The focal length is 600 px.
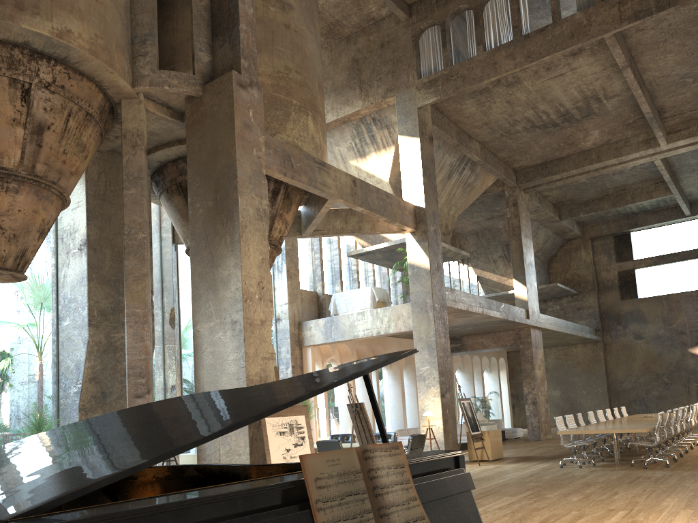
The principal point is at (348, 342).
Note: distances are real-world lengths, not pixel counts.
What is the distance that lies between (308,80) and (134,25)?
384cm

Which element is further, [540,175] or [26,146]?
[540,175]

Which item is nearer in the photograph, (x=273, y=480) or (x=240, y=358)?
(x=273, y=480)

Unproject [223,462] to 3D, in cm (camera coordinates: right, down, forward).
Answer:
(-177, 170, 843)

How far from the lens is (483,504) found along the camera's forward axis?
8.36m

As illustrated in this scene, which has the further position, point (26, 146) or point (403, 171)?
point (403, 171)

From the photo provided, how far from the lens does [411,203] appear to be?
48.7 feet

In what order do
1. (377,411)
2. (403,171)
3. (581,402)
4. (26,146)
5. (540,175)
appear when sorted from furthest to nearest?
1. (581,402)
2. (540,175)
3. (403,171)
4. (26,146)
5. (377,411)

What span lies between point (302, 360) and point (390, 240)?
4549 millimetres

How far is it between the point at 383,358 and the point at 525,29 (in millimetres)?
14394

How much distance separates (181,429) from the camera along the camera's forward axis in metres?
1.45

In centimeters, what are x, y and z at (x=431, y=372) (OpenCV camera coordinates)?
(196, 71, 1428)

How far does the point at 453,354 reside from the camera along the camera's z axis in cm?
2259

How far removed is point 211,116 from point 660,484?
8.80 meters

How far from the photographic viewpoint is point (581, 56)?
14.1m

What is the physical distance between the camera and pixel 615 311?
1089 inches

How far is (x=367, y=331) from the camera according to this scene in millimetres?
15888

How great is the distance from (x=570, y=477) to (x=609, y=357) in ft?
62.2

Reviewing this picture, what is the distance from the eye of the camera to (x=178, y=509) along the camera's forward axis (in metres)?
1.10

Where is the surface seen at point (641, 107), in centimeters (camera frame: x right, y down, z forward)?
(766, -616, 1571)

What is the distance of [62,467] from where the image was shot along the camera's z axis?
4.35 feet

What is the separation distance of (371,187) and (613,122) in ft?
29.8

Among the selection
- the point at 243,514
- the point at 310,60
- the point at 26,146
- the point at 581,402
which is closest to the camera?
the point at 243,514
